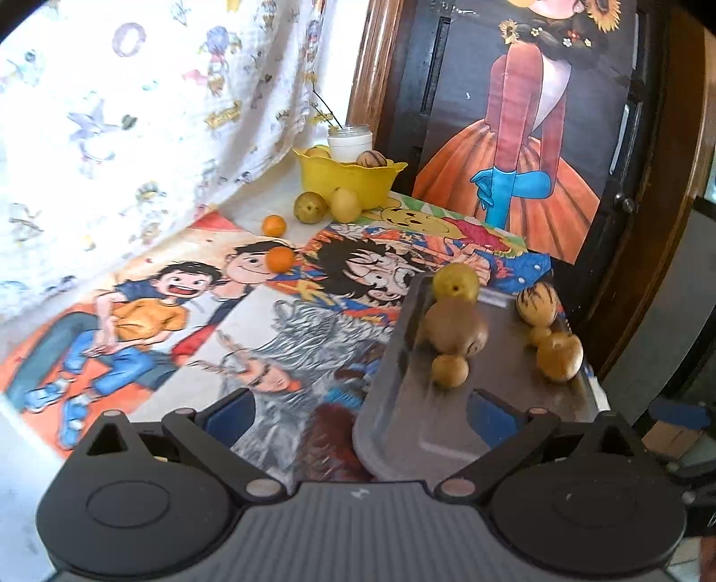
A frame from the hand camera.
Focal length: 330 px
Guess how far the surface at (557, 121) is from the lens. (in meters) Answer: About 0.717 meters.
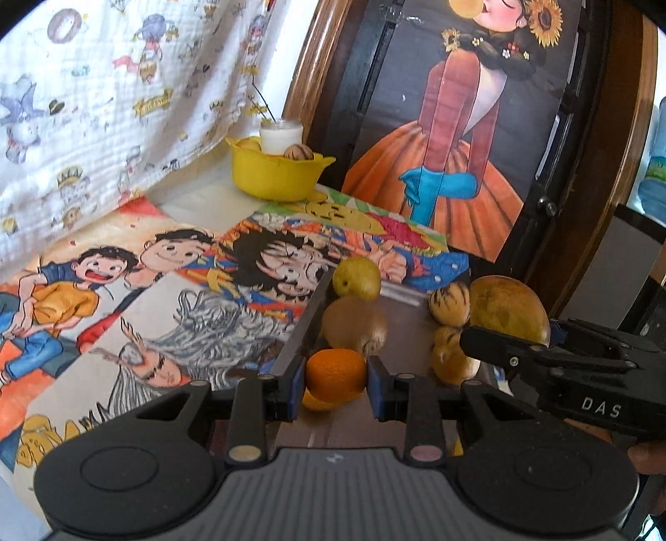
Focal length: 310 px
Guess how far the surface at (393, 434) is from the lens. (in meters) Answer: About 0.207 meters.
